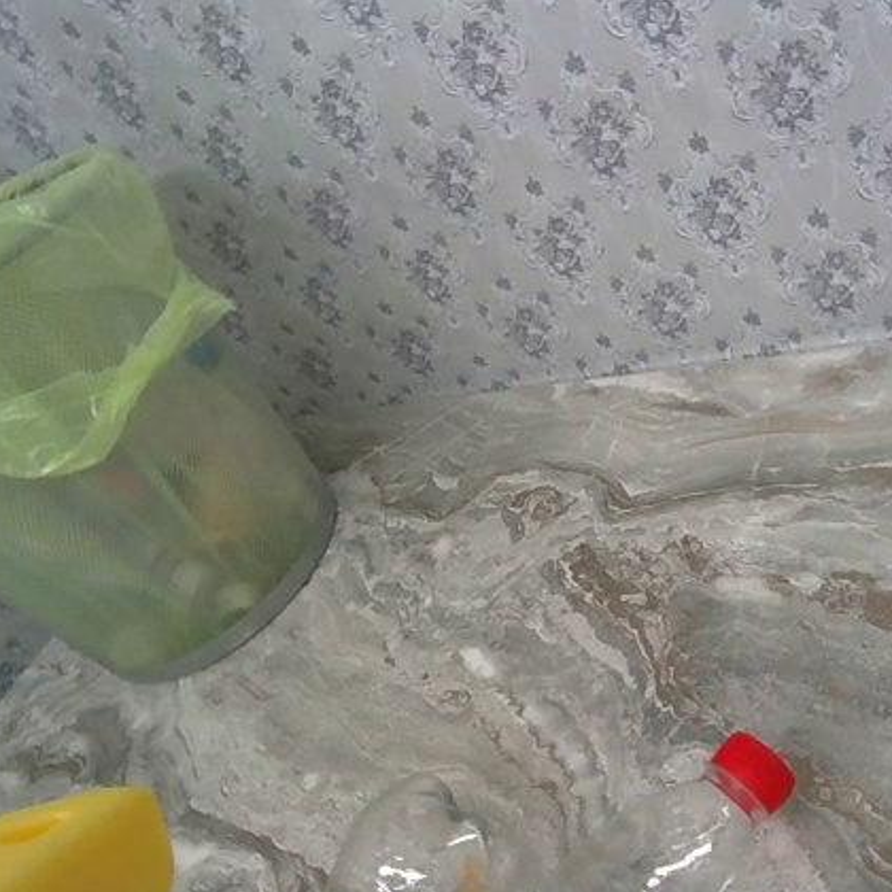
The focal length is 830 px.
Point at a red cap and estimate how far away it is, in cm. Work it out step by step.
Pixel: (744, 759)
Endpoints: (724, 742), (788, 797)
Size in the image = √((788 − 724)² + (797 − 742)²) = 84 px
True size ≈ 3.1 cm
Depth = focal length × true size ÷ size in the image = 830 × 3.1 ÷ 84 = 30.6 cm
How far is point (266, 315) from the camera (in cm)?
73.4
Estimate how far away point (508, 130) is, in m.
0.529
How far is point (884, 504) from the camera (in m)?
0.438
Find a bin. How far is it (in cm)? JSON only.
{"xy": [83, 451], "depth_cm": 43.7}
